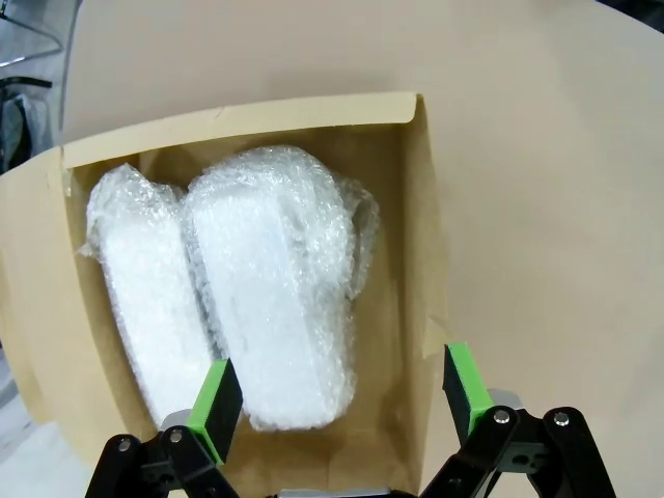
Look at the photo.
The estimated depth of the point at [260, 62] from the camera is 22.6 centimetres.
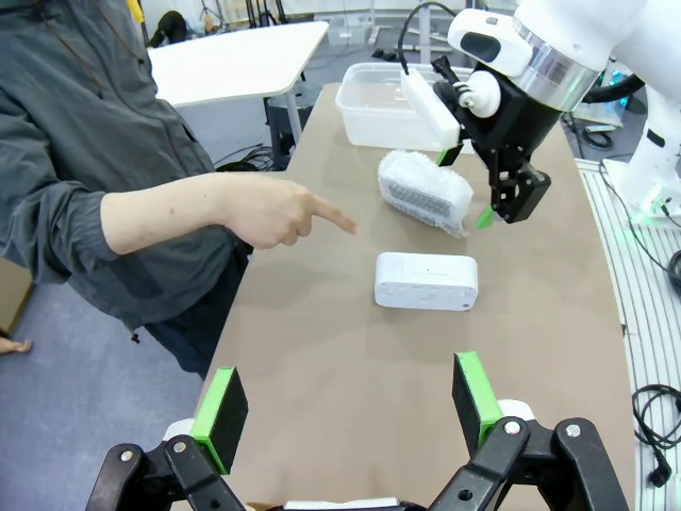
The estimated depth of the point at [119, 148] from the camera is 46.2 centimetres.
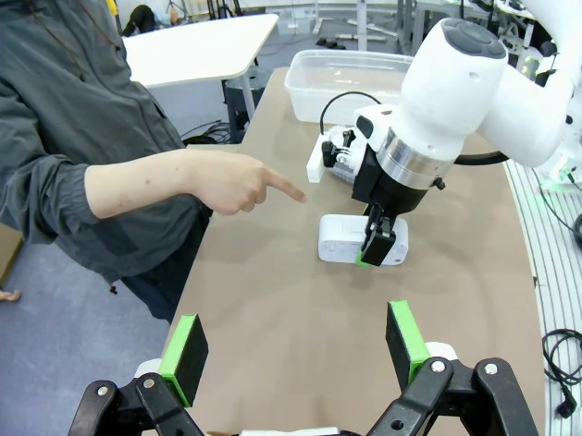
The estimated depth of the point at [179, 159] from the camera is 40.2 centimetres.
